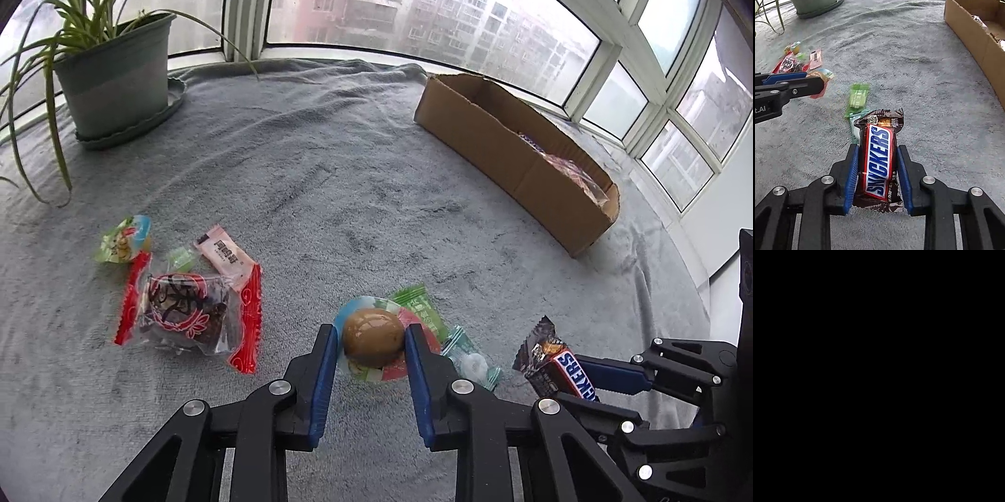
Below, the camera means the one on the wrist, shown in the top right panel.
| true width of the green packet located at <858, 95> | 22 mm |
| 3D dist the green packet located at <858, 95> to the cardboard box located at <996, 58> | 185 mm |
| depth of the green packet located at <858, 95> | 200 mm |
